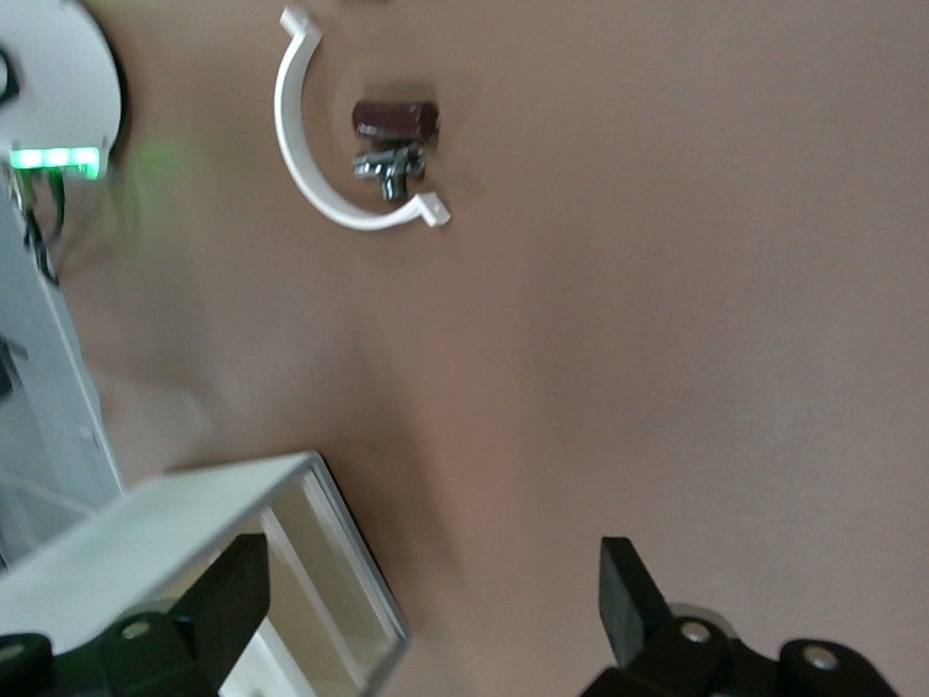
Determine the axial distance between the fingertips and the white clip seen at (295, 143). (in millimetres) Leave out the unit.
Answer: 330
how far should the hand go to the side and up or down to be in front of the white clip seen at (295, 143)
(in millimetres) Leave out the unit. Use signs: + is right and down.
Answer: (-137, -213)
